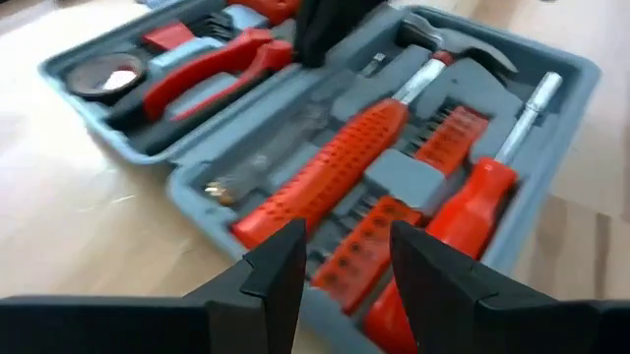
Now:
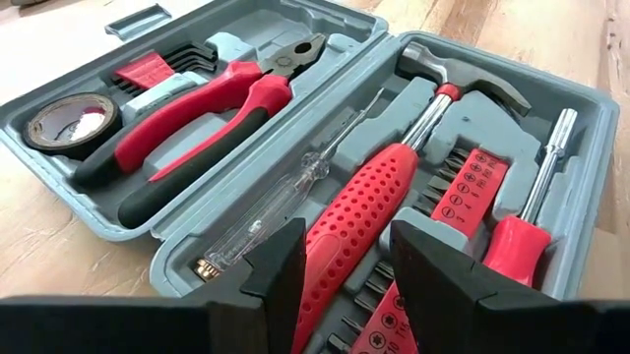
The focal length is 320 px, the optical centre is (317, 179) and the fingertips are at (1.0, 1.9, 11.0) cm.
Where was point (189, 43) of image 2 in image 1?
[208, 14]
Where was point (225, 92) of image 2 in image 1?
[239, 54]
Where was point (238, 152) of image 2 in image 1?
[247, 103]
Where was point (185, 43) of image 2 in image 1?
[205, 14]
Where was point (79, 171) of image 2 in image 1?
[112, 114]
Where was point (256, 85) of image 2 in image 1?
[265, 48]
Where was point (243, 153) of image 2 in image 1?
[251, 104]
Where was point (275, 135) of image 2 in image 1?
[279, 90]
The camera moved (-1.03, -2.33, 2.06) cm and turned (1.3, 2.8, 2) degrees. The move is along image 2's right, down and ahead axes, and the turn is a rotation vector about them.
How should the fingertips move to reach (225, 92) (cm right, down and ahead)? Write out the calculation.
Match in image 1: (239, 54)
Lens distortion: small
Corrected for the turn = (239, 54) rotated by (-1.3, -2.8, -2) degrees = (219, 64)
Disparity in y = 64 - 92 = -28 px
Pixels from centre = 64 - 179 = -115 px
Depth = (focal length * move down - pixels from centre * move ahead) / disparity = (320 * (-2.33) - (-115) * 2.06) / (-28) = (-745.6 - (-236.9)) / (-28) = -508.7 / (-28) = 18.2 cm
Right of the camera = (x - centre x) * depth / focal length = (225 - 317) * 18.2 / 320 = -5.2 cm
Down from the camera = (y - centre y) * depth / focal length = (92 - 179) * 18.2 / 320 = -4.9 cm
From the fingertips = (right, down, depth) - fingertips = (-5.2, -4.9, 18.2) - (1.0, 1.9, 11.0) = (-6.2, -6.8, 7.2) cm
Would the fingertips close on that exact spot? no
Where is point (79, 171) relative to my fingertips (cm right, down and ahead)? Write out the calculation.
Match in image 1: (112, 114)
Lens distortion: small
Corrected for the turn = (112, 114) rotated by (-1.3, -2.8, -2) degrees = (88, 127)
Disparity in y = 127 - 171 = -44 px
Pixels from centre = 127 - 179 = -52 px
Depth = (focal length * move down - pixels from centre * move ahead) / disparity = (320 * (-2.33) - (-52) * 2.06) / (-44) = (-745.6 - (-107.12)) / (-44) = -638.48 / (-44) = 14.5 cm
Right of the camera = (x - centre x) * depth / focal length = (79 - 317) * 14.5 / 320 = -10.8 cm
Down from the camera = (y - centre y) * depth / focal length = (171 - 179) * 14.5 / 320 = -0.4 cm
From the fingertips = (right, down, depth) - fingertips = (-10.8, -0.4, 14.5) - (1.0, 1.9, 11.0) = (-11.8, -2.3, 3.5) cm
Would the fingertips close on that exact spot? no
